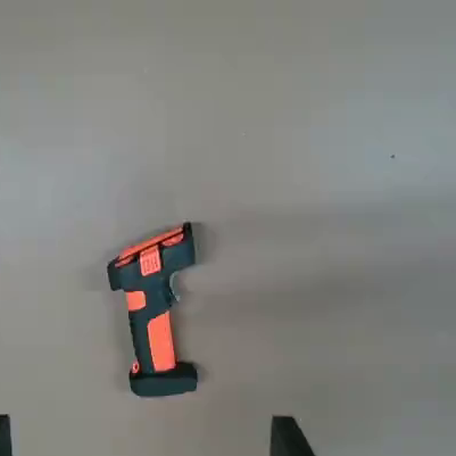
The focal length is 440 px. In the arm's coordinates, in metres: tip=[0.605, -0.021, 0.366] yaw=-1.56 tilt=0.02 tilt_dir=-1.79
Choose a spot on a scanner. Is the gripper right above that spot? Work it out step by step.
Scanner: at (152, 309)
Going straight down, the gripper lands at: (158, 285)
Offset right in the image ≈ -0.007 m
Offset up in the image ≈ -0.028 m
Image right, in the arm's axes = (cos(yaw), sin(yaw)) = (cos(-1.56), sin(-1.56)) = (0.011, -1.000)
Image up, in the arm's axes = (-sin(yaw), cos(yaw)) = (1.000, 0.011)
Move = offset right × image right + offset up × image up = -0.007 × (0.011, -1.000) + (-0.028) × (1.000, 0.011) = (-0.028, 0.007) m
Target = tip + move = (0.605, -0.021) + (-0.028, 0.007) = (0.577, -0.014) m
Distance to move = √((-0.028)² + 0.007²) = 0.029 m
Lined up (within 0.02 m)? 0.029 ≥ 0.02, so no
